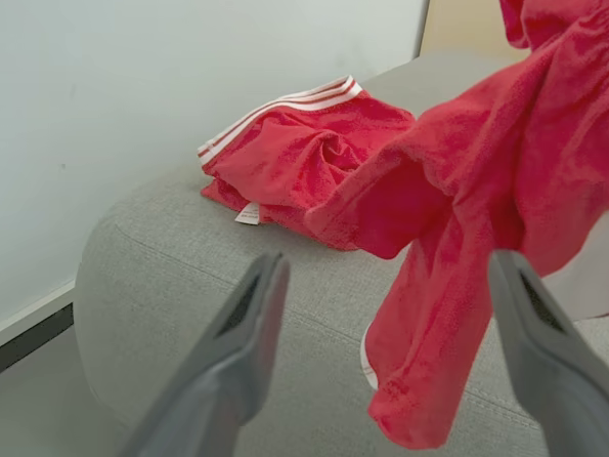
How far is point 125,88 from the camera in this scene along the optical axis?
748 mm

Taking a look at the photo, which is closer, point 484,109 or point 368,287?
point 484,109

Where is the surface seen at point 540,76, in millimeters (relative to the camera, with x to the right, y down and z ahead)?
(72, -47, 144)

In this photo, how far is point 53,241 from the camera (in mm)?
746

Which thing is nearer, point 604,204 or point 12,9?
point 604,204

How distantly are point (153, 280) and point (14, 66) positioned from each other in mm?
337

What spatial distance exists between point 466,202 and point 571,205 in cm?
3.3

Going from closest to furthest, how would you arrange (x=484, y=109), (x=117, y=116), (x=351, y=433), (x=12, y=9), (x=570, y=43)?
(x=570, y=43), (x=484, y=109), (x=351, y=433), (x=12, y=9), (x=117, y=116)

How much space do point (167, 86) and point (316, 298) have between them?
53.6 cm

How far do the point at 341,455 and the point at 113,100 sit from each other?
0.58 metres

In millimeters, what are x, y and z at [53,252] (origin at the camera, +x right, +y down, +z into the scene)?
(-349, 34, 752)

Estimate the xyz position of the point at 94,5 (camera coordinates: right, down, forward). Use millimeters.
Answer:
(-261, -280, 661)

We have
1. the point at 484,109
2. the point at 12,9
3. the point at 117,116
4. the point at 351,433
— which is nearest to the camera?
the point at 484,109

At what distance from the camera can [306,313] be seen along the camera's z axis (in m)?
0.41

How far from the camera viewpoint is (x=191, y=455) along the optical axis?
6.9 centimetres

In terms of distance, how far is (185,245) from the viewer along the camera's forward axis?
0.46 metres

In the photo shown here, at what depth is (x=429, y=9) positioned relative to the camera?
61.62 inches

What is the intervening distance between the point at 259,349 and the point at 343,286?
1.078 ft

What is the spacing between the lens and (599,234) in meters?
0.14

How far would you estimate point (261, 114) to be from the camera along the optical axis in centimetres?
44.9

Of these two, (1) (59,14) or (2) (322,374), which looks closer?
(2) (322,374)

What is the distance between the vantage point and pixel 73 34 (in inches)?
25.66

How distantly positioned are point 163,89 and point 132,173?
139mm
